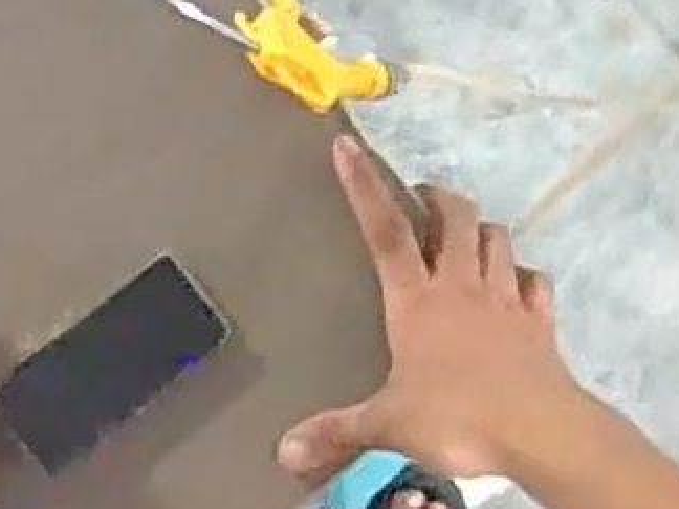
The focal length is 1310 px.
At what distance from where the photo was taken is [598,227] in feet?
5.099

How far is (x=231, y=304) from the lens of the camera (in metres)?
0.635

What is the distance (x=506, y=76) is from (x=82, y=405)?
978mm

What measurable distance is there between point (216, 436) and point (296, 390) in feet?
0.148

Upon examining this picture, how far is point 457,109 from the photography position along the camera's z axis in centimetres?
152.0

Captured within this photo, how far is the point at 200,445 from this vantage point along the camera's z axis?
0.638 meters

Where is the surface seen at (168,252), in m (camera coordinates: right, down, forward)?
(-0.081, -0.001, 0.618)

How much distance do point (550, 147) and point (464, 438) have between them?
3.262 ft

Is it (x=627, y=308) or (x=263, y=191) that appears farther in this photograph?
(x=627, y=308)

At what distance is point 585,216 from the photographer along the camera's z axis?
61.40 inches

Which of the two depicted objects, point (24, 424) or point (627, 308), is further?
point (627, 308)

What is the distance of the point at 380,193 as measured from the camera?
629 mm

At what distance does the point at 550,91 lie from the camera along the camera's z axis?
1.514m

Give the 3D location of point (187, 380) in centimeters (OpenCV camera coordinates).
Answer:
(-7.3, 6.1, 63.0)

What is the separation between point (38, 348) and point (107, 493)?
0.077 meters

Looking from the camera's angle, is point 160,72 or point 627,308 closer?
point 160,72

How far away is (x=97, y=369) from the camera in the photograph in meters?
0.618

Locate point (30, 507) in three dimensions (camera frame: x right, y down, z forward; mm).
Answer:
(-144, 118, 607)

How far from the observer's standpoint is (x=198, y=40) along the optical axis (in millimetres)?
617

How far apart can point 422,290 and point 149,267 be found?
129mm

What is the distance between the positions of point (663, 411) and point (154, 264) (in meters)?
1.130
